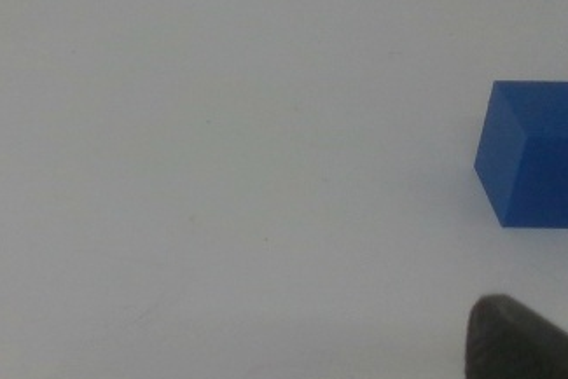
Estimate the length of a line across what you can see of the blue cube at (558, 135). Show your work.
True span ≈ 6.7 cm
Opposite edges: (557, 227), (560, 83)
Span in pixels = √((560 - 557)² + (227 - 83)²) = 144 px
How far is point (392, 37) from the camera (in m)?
0.536
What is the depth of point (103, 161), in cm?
41.2
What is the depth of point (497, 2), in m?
0.587
